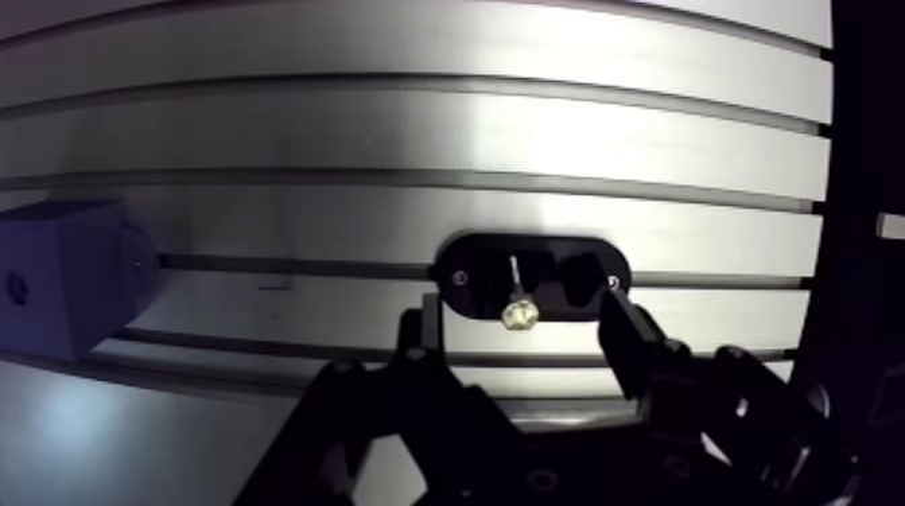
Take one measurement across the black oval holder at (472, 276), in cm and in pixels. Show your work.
Real span ≈ 10.8 cm
Edge pixels: (430, 275), (630, 278)
Span in pixels = √((630 - 430)² + (278 - 275)²) = 200 px
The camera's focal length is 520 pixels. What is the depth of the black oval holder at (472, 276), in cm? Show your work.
Depth = focal length · real span / span in pixels = 520 · 10.8 / 200 = 28.1 cm
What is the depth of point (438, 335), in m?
0.147
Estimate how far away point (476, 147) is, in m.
0.259
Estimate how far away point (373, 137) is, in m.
0.259
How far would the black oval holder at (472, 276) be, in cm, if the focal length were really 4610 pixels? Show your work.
Depth = focal length · real span / span in pixels = 4610 · 10.8 / 200 = 248.9 cm
